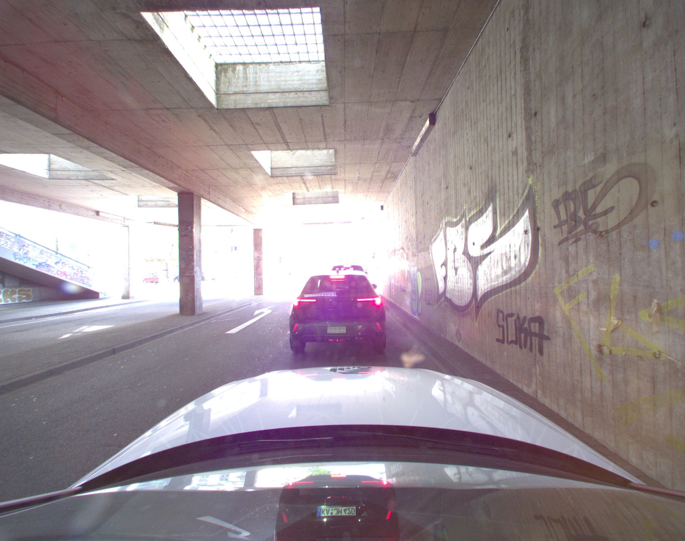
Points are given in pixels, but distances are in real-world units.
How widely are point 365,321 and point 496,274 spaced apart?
218 cm

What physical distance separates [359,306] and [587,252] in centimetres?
306

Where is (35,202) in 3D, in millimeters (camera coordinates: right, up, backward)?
(-13344, 2809, -10983)

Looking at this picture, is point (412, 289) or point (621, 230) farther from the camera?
point (412, 289)

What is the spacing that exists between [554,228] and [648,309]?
1.01m

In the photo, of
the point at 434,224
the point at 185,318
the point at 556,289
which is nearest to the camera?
the point at 556,289

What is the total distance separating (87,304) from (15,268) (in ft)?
10.5

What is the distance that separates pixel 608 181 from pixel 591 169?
0.19 meters

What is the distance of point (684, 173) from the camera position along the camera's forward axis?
1548mm

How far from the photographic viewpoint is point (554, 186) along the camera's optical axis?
2.50 m

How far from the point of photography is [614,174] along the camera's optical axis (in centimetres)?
194

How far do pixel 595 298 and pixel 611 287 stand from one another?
0.17 metres

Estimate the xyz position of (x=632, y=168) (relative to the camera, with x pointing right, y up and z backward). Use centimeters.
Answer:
(202, 70, -182)

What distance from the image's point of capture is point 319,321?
436cm

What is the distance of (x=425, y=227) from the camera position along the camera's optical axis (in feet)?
21.5

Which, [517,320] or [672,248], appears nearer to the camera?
[672,248]

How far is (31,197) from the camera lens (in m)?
10.8

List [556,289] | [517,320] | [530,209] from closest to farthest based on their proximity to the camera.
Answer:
[556,289] → [530,209] → [517,320]

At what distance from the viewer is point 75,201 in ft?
38.4

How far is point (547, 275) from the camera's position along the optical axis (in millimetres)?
2610

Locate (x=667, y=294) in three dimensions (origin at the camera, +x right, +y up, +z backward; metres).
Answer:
(2.05, -0.16, -1.64)

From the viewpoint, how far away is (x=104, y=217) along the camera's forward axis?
14.0 metres

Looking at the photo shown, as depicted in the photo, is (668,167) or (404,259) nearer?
(668,167)
